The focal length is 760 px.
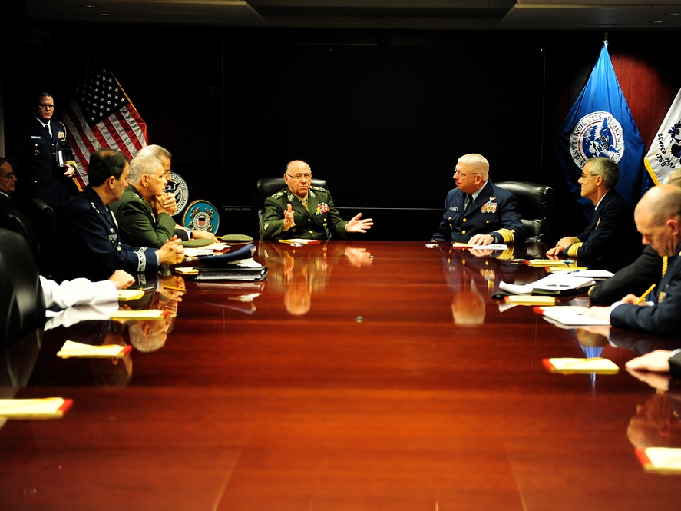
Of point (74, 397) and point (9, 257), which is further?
point (9, 257)

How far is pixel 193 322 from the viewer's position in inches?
92.5

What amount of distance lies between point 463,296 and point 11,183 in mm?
4767

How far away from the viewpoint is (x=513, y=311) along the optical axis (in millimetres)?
2593

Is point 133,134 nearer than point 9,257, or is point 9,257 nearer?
point 9,257

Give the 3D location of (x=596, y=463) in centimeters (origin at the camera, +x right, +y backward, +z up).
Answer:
(41, -122, -34)

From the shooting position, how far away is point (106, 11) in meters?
6.94

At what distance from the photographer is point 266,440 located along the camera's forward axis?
1323mm

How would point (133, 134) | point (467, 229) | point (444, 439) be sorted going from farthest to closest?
point (133, 134) > point (467, 229) > point (444, 439)

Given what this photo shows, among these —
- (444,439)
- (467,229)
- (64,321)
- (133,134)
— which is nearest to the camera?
(444,439)

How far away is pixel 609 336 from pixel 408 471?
1.19 m

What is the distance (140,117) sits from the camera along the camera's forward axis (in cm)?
768

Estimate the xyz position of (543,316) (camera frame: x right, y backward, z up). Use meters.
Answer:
(0.67, -2.50, -0.20)

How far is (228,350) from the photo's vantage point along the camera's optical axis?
1992mm

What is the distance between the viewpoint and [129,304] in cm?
262

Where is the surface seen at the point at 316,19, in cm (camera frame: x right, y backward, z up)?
(-24, -765, 236)

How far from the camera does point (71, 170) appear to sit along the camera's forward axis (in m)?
7.24

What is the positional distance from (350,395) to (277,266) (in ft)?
7.47

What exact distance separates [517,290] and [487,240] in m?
2.11

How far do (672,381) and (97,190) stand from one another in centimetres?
268

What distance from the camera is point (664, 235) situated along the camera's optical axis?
2.44 metres

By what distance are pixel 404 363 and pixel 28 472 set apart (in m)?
0.94

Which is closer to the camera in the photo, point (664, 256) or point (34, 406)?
point (34, 406)
